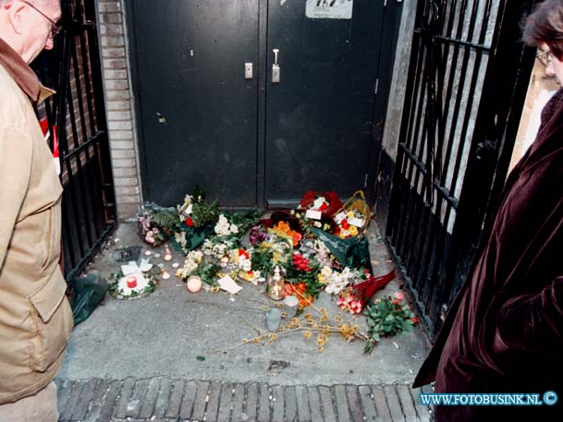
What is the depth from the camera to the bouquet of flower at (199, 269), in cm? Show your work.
Edge pixels: (178, 268), (221, 268)
Actual size across the line of sight: about 34.1 cm
Apparent size = 221 - 178 = 43 px
Focal length: about 420 px
Depth = focal length * actual size / apparent size = 420 * 34.1 / 43 = 333.1 cm
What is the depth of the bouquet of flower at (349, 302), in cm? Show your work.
Edge pixels: (340, 292), (361, 312)
Actual size across the line of sight: about 20.9 cm
Apparent size = sqrt((361 - 340)^2 + (312 - 292)^2) = 29 px
Depth = focal length * actual size / apparent size = 420 * 20.9 / 29 = 302.7 cm
